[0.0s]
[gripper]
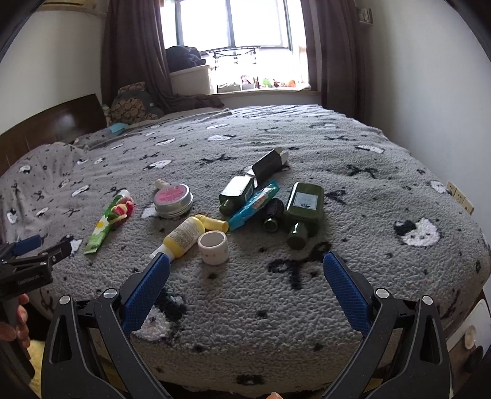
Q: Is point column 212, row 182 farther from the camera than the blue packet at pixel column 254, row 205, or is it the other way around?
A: The farther one is point column 212, row 182.
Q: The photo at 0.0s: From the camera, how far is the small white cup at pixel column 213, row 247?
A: That's 194 millimeters.
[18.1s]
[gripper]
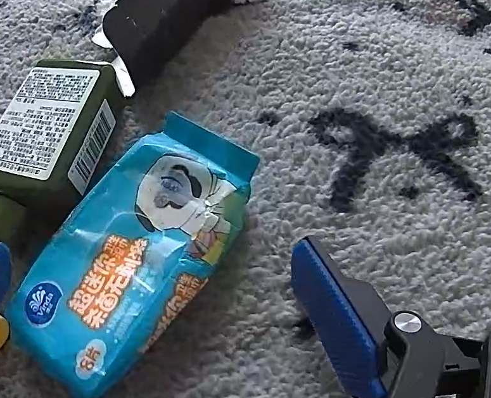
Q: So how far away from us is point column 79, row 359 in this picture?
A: 96 millimeters, roughly.
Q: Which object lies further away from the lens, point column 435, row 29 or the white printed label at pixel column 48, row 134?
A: Point column 435, row 29 is deeper.
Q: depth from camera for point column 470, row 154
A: 152 millimeters or so.
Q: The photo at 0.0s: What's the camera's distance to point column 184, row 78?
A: Roughly 1443 millimeters.
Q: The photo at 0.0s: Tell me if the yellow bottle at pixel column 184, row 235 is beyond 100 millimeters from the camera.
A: Yes
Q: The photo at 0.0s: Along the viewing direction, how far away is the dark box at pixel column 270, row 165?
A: Around 356 millimeters.
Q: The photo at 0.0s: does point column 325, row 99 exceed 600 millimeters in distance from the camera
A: Yes
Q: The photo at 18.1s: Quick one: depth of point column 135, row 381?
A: Looks like 107 millimeters.
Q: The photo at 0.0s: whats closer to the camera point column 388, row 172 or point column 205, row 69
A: The nearer one is point column 388, row 172.
